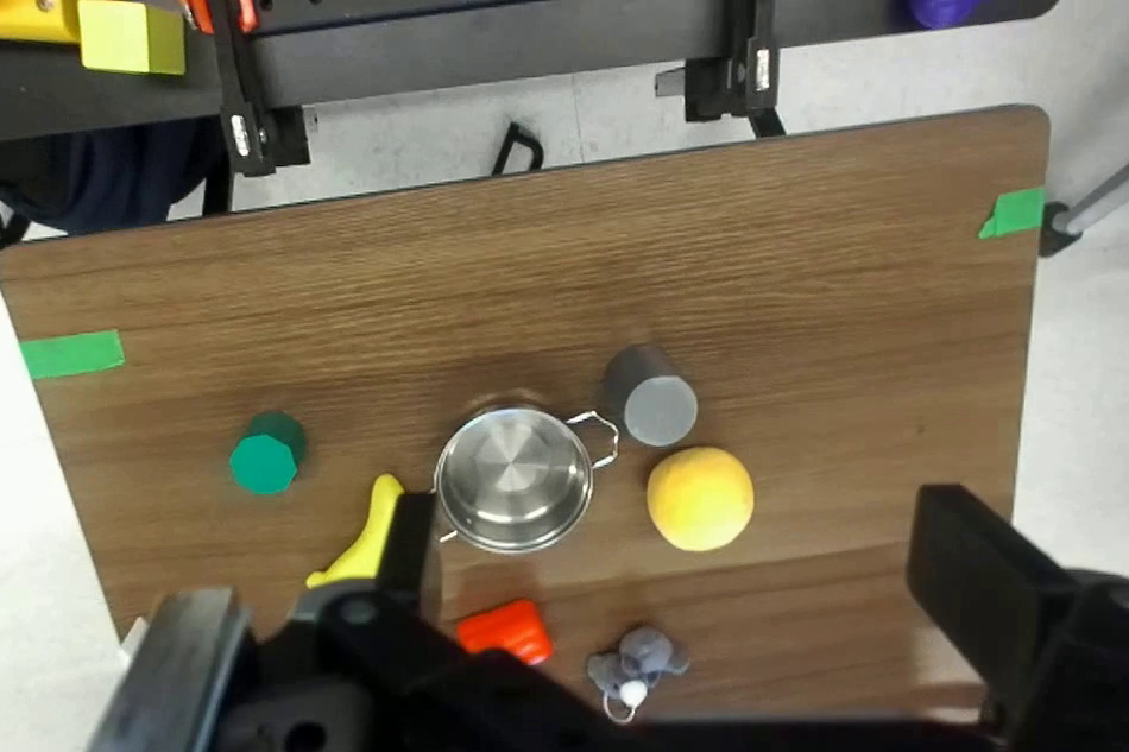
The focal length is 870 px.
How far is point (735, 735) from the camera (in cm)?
9.5
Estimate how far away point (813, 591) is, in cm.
63.3
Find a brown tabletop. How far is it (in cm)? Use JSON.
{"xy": [833, 321], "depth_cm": 55.7}
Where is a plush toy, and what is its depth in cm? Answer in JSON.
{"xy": [644, 653], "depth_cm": 60.9}
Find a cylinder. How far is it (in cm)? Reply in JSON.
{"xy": [653, 399], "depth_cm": 49.8}
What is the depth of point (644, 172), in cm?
51.6
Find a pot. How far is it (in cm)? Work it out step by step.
Location: (516, 478)
Opposite edges: (435, 472), (592, 486)
Size in pixels = √((592 - 435)² + (486 - 472)²) = 158 px
Real size ≈ 10.2 cm
Distance = focal length · real size / size in pixels = 870 · 10.2 / 158 = 56.2 cm
